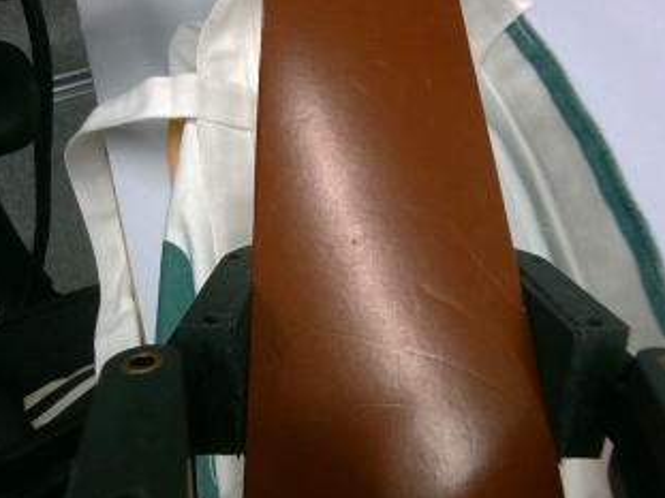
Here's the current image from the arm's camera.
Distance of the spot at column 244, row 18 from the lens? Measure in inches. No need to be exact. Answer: The camera is 10 in from the spot at column 244, row 18.
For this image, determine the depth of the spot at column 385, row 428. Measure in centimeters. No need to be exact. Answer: Its depth is about 7 cm.
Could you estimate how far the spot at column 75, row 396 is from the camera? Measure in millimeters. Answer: 325 mm or so.
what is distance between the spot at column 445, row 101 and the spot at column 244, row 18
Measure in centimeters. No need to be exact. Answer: Just about 19 cm.
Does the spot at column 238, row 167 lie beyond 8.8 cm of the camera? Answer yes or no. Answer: yes
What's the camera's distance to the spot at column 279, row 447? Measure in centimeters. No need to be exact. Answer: Estimated at 7 cm.
